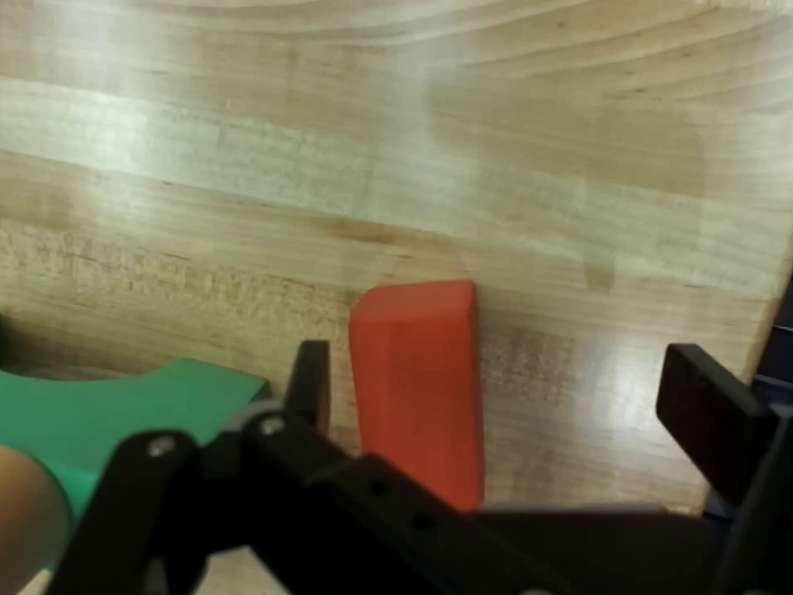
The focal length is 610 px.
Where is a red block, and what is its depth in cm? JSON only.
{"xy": [412, 325], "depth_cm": 17.7}
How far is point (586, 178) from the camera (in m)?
0.20
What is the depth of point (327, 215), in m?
0.21
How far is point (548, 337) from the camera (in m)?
0.21
